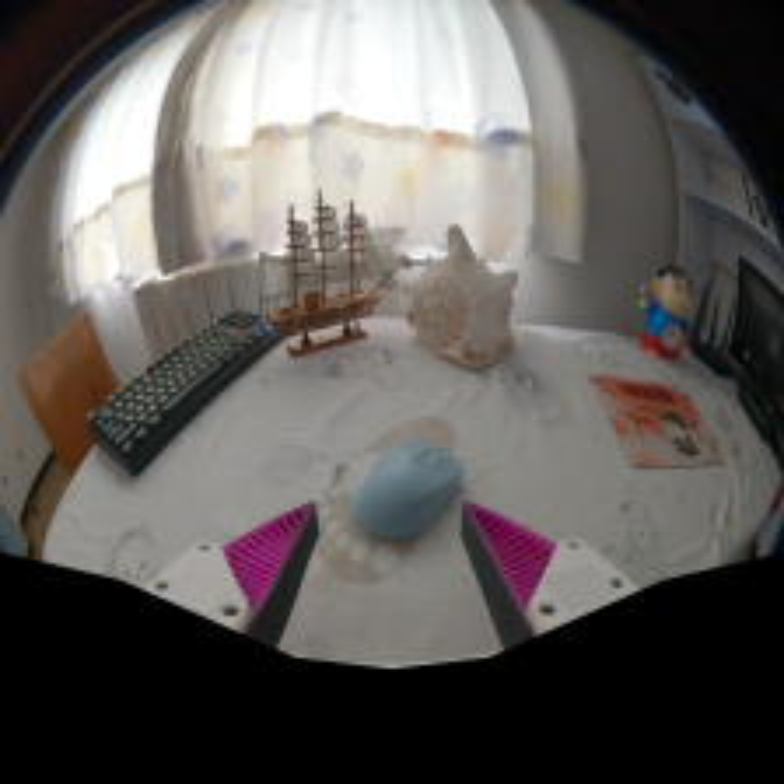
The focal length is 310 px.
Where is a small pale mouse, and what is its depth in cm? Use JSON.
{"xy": [411, 484], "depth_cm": 21.1}
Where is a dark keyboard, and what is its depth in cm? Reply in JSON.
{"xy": [134, 421], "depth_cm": 24.3}
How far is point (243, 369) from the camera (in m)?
0.395
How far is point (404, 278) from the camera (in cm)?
71.5
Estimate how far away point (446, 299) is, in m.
0.416
